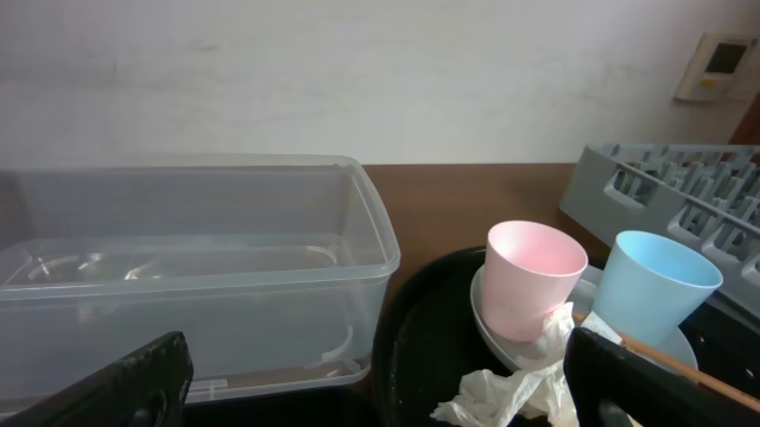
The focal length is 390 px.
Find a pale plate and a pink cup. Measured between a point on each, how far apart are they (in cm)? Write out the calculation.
Pale plate: at (511, 351), depth ≈ 31.7 cm
Pink cup: at (537, 260), depth ≈ 34.1 cm
Offset across the image ≈ 7.9 cm
Depth offset = 34.1 - 31.7 = 2.4 cm
Total distance = √(offset across the image² + depth offset²) = √(7.9² + 2.4²) = 8.3 cm
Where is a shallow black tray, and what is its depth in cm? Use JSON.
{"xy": [431, 349], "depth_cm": 32.0}
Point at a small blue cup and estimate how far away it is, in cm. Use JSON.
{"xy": [660, 279], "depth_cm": 29.3}
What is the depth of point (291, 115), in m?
0.584
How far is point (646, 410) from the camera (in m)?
0.068
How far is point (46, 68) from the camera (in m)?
0.471
